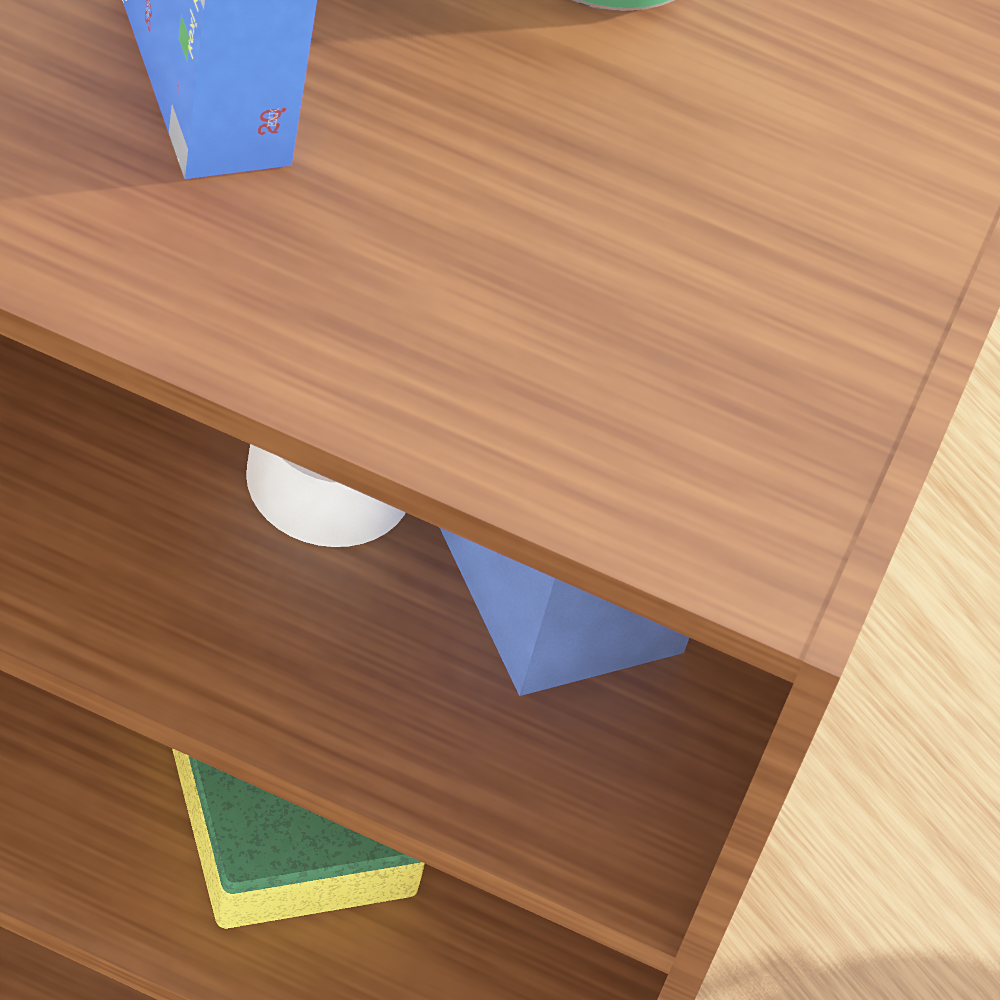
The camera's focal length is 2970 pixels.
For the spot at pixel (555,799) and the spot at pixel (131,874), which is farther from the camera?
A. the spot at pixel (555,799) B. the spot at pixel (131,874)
B. the spot at pixel (131,874)

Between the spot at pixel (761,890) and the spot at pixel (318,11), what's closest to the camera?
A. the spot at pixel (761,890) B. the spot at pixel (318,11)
B. the spot at pixel (318,11)

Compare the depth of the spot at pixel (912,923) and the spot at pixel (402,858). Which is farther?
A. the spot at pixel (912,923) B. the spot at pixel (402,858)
A. the spot at pixel (912,923)

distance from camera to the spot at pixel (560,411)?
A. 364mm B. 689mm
B. 689mm

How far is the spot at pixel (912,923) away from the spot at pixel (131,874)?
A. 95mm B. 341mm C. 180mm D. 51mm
B. 341mm

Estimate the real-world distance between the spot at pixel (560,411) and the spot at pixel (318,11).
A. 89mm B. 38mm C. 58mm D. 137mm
D. 137mm

